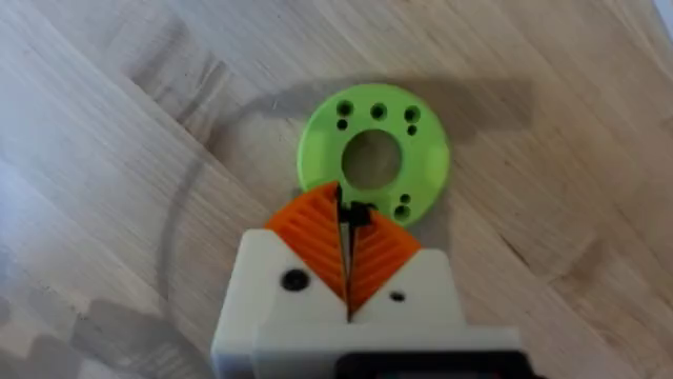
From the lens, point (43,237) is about 24.1 cm away.
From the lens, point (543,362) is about 26.5 cm away.
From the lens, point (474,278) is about 25.3 cm away.
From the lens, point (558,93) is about 23.6 cm away.
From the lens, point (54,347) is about 25.3 cm away.
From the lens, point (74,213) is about 23.9 cm away.
